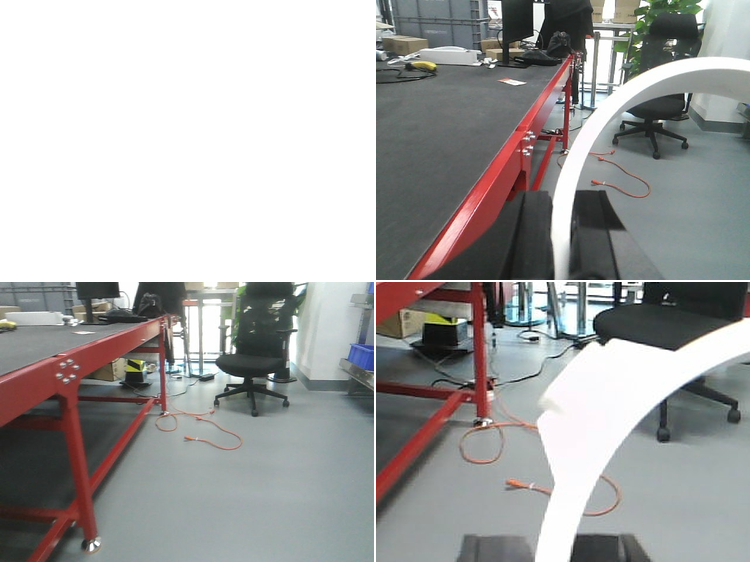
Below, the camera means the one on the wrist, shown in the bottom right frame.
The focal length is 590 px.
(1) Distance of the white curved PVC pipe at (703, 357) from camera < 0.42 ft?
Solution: yes
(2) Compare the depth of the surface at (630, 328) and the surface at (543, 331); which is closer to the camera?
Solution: That's the surface at (630, 328).
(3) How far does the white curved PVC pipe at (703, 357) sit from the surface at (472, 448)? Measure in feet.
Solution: I'd say 7.3 ft.
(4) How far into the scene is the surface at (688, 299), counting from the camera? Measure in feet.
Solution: The surface at (688, 299) sits about 8.5 ft away.
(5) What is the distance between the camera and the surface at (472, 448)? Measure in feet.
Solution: Roughly 7.5 ft from the viewpoint.
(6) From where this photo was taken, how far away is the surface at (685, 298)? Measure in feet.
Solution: The camera is 8.6 ft from the surface at (685, 298).
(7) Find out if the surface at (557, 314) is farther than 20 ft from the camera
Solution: no
